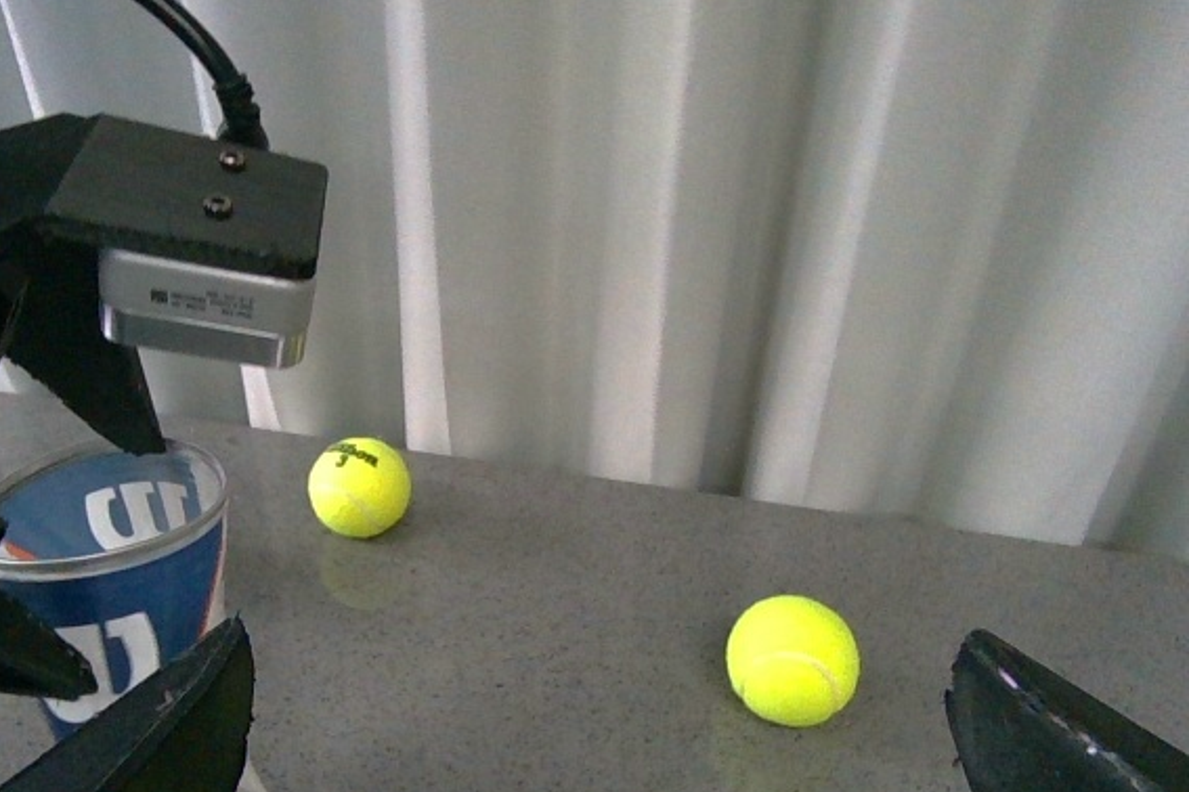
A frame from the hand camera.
- Do you know how wide the yellow tennis ball at (x=791, y=648) is? Reply in plain English.
- It's about 6.6 cm across.
- Quick one: depth of the yellow tennis ball at (x=791, y=648)? Reply in plain English.
- 42.2 cm or so.
